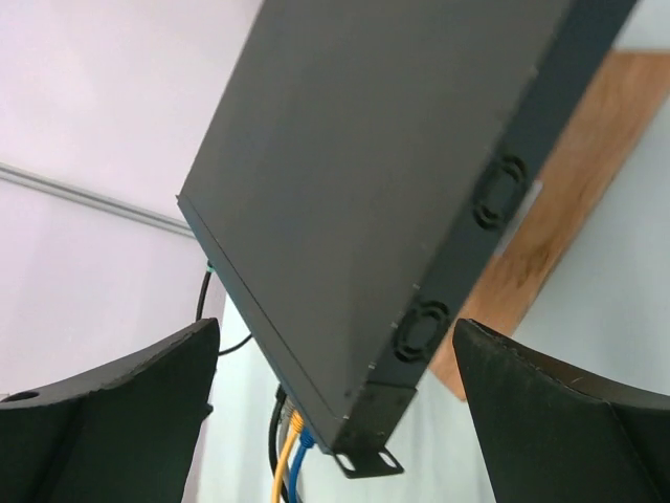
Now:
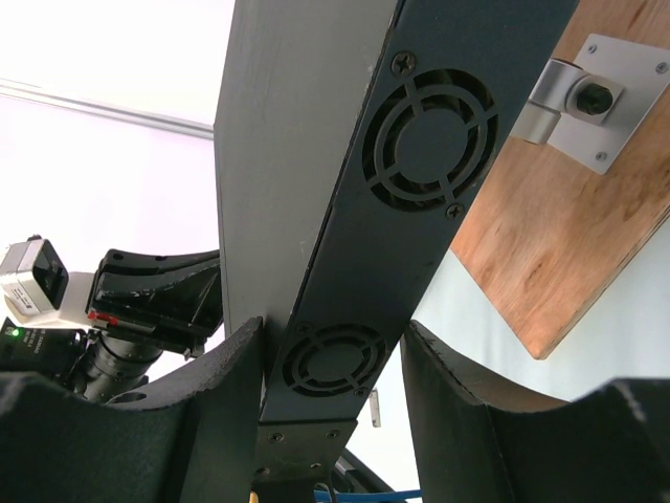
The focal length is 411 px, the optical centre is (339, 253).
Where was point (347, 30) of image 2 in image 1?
[454, 134]
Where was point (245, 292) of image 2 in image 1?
[324, 302]
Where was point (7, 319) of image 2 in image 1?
out of view
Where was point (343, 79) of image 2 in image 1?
[457, 156]
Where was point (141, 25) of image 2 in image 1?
[87, 101]
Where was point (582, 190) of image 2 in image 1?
[486, 267]
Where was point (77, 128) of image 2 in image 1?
out of view
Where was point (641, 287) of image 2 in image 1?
[534, 334]
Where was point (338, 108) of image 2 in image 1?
[454, 171]
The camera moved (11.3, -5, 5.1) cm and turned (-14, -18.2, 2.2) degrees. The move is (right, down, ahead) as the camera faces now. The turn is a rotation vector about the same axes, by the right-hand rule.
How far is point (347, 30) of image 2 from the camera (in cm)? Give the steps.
Match in image 1: (454, 134)
Lens distortion: small
Without the rotation = (454, 134) rotated by (14, 18.2, -2.2) degrees = (633, -28)
Shift in x = 633 − 347 = 286 px
Pixels from centre = 633 − 339 = 294 px
Depth = (focal length × move right − pixels from centre × move ahead) / shift = (411 × 11.3 − 294 × 5.1) / 286 = (4644.3 − 1499.4) / 286 = 3144.9 / 286 = 11.0 cm
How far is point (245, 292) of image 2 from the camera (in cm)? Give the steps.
Match in image 1: (324, 302)
Lens distortion: small
Without the rotation = (324, 302) rotated by (14, 18.2, -2.2) degrees = (458, 198)
Shift in x = 458 − 245 = 213 px
Pixels from centre = 458 − 339 = 119 px
Depth = (focal length × move right − pixels from centre × move ahead) / shift = (411 × 11.3 − 119 × 5.1) / 213 = (4644.3 − 606.9) / 213 = 4037.4 / 213 = 19.0 cm
